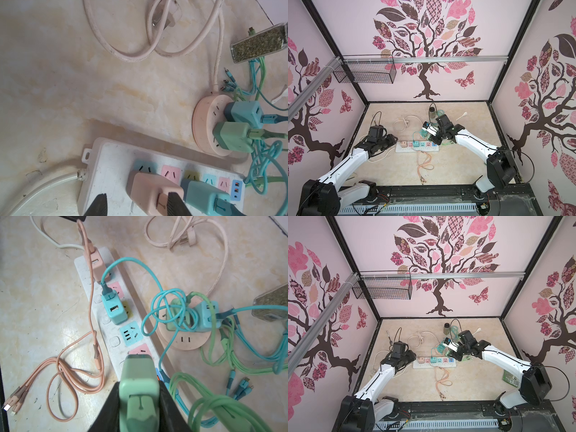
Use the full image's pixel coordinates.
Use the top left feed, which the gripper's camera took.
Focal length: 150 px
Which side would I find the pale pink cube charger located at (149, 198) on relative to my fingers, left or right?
right

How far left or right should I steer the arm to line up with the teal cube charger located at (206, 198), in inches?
3.2 in right

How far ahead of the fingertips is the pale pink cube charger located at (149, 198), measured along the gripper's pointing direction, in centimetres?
~2.7 cm

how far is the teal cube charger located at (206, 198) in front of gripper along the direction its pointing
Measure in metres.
~0.055 m

